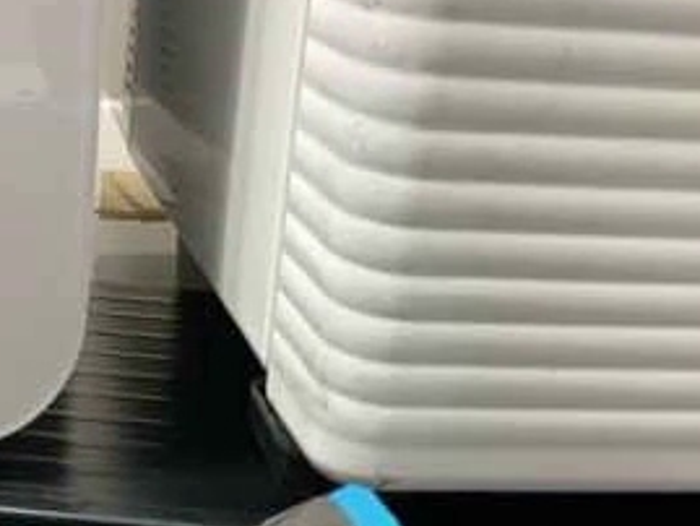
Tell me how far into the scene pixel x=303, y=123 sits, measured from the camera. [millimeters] 244 millimeters
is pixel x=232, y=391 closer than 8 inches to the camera No
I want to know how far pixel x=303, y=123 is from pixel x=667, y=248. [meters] 0.075 meters
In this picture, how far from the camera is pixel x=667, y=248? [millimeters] 234 millimeters
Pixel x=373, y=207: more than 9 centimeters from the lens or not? Yes
